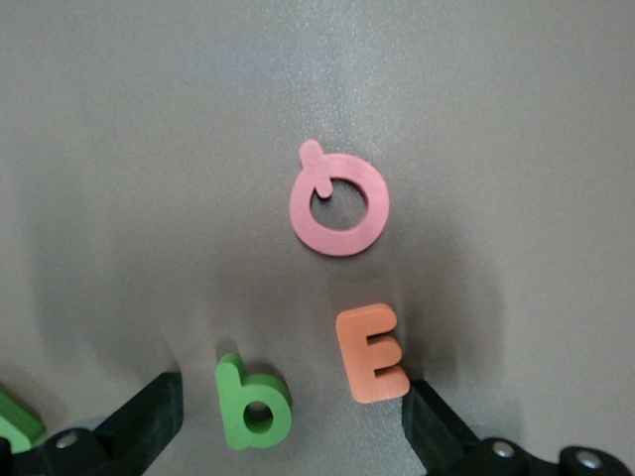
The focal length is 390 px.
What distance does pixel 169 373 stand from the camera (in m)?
0.14

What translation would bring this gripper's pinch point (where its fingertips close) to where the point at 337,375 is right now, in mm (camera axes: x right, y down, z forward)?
(17, -14, -26)

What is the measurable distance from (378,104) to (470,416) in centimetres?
11.6

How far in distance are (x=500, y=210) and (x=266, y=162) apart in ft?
0.27

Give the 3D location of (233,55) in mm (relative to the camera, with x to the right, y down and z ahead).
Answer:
(-29, -62, 127)

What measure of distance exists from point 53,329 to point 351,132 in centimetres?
12.9

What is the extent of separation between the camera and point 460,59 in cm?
12.5

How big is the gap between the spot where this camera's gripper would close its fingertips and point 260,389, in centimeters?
3.4

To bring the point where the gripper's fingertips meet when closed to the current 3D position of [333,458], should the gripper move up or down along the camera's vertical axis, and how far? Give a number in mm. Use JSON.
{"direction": "down", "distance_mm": 19}

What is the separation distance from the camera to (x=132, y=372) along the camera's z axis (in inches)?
5.53

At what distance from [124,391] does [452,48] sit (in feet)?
0.55

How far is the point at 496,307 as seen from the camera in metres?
0.13

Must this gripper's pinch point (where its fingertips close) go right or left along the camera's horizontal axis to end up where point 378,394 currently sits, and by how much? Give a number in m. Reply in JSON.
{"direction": "right", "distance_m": 0.030}

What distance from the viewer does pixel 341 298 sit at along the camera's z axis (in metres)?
0.14

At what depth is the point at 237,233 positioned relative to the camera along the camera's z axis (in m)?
0.13

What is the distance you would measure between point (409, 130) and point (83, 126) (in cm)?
11.1

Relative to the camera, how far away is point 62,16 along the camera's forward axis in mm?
127

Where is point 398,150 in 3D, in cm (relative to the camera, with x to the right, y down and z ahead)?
(2.6, -3.1, 12.9)

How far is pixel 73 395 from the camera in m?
0.14

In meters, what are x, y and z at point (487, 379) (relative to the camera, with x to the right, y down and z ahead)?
(0.060, 0.049, 0.137)

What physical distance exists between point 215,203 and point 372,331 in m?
0.07

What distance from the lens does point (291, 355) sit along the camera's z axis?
0.14 m
